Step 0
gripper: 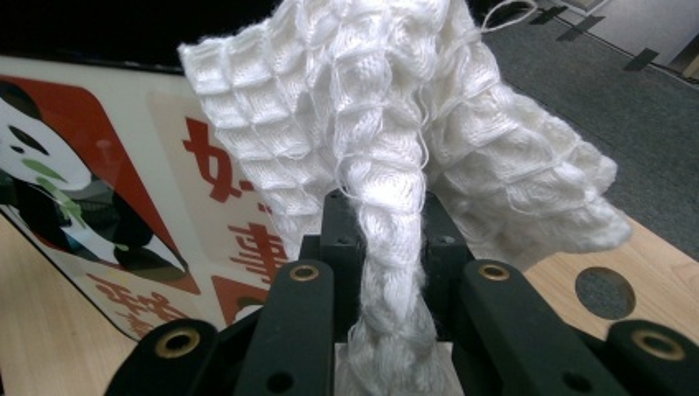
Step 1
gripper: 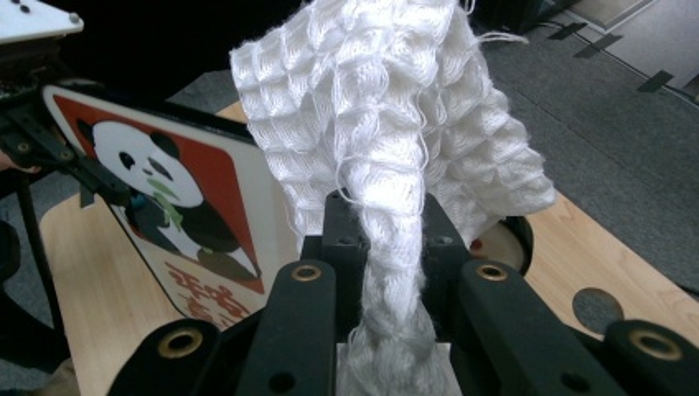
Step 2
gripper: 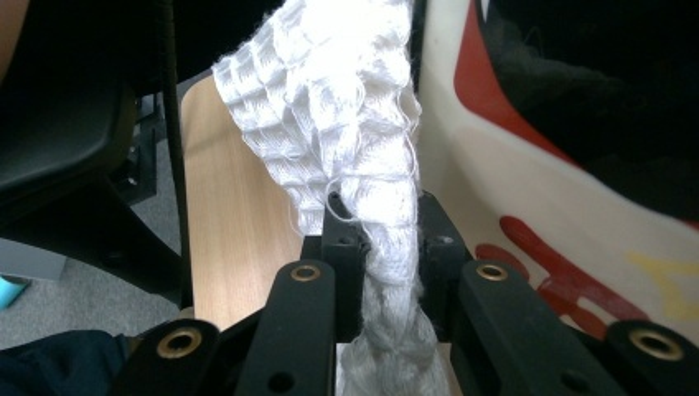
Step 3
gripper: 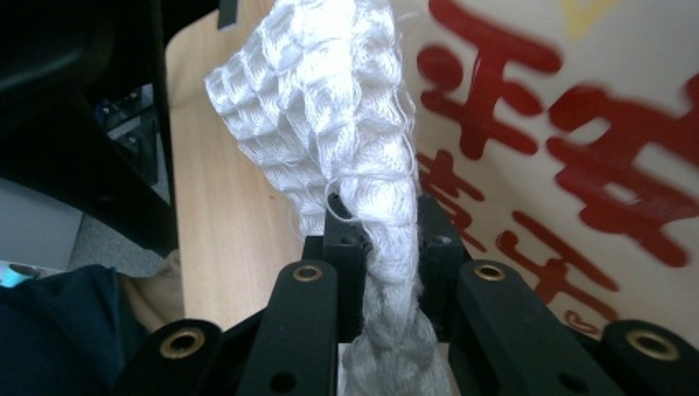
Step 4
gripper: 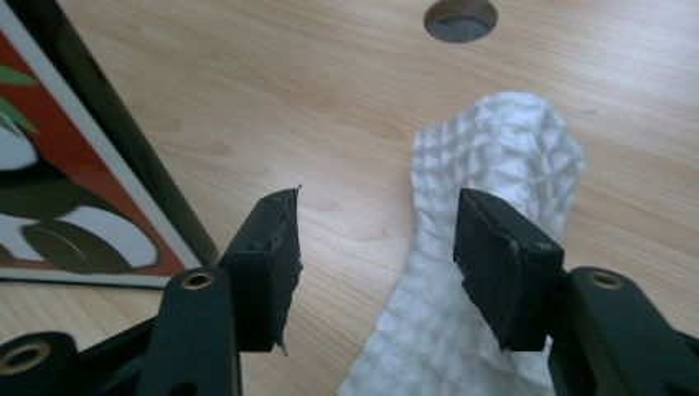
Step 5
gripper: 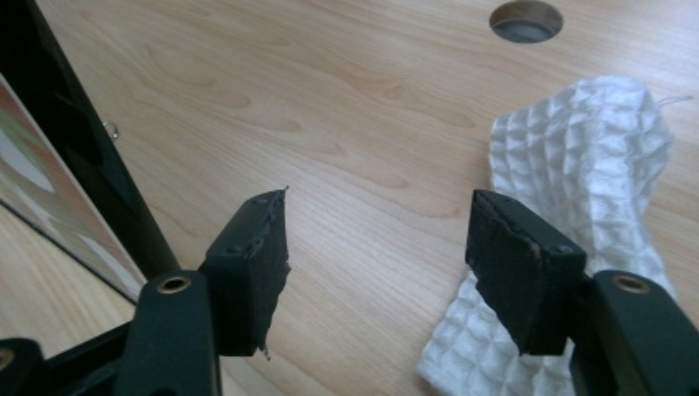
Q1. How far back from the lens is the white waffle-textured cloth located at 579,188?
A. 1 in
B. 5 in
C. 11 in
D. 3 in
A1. B

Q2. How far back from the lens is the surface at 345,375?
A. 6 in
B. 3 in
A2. A

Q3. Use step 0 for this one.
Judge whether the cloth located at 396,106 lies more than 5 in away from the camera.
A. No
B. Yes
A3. A

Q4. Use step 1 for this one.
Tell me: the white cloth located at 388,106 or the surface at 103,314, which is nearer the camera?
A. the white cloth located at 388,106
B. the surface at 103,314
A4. A

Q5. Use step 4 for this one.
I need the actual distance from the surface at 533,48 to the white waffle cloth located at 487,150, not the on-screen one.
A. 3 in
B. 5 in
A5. B

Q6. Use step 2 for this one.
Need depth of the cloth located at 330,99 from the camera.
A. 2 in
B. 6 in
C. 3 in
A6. C

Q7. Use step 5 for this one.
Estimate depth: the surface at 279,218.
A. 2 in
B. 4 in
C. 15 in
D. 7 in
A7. B

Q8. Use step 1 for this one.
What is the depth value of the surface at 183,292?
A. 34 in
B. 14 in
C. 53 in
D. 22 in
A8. B

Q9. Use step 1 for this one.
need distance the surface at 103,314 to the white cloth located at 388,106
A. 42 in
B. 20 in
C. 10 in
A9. B

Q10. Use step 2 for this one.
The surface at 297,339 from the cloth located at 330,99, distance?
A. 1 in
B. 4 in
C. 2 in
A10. C

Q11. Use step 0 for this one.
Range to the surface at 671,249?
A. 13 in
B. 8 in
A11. A

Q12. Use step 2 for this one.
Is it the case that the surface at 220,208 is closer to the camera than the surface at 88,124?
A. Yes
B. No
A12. B

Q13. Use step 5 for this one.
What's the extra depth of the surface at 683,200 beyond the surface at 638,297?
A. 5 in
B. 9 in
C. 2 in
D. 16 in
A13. A

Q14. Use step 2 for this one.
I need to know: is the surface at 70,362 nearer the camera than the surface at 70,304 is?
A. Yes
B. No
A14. A

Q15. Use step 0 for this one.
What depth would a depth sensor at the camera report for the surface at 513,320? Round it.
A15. 2 in

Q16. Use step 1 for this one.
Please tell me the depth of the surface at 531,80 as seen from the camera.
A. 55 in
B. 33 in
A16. A

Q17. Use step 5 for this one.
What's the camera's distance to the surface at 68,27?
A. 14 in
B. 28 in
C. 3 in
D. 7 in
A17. A

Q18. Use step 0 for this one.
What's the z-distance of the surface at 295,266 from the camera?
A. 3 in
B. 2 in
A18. A

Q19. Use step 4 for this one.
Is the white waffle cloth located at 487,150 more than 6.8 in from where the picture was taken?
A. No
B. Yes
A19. A

